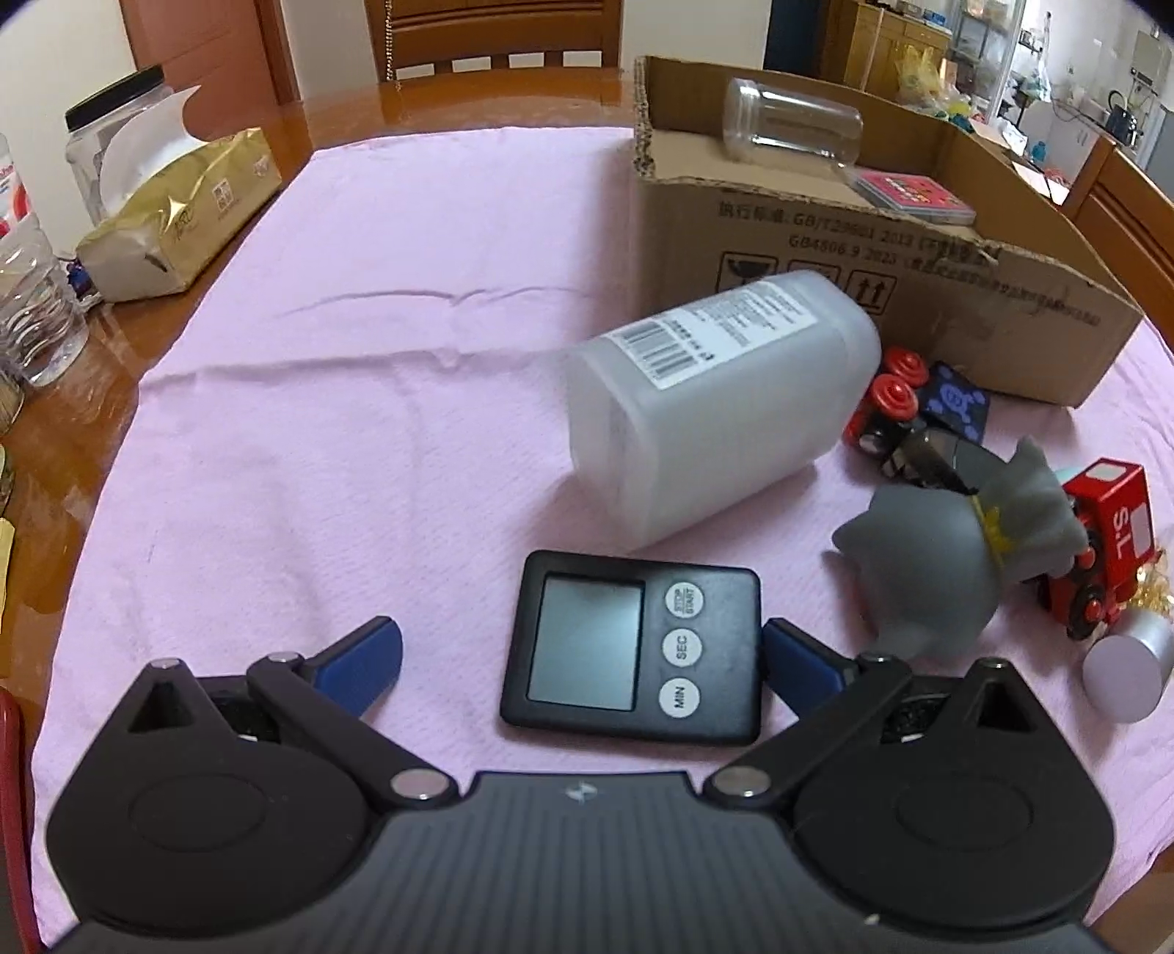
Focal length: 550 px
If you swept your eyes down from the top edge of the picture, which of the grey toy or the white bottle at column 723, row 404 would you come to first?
the white bottle
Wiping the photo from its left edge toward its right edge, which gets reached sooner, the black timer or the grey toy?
the black timer
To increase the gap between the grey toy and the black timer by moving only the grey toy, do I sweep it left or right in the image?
right
